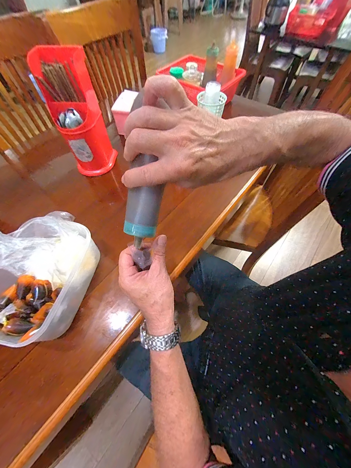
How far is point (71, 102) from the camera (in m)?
0.45
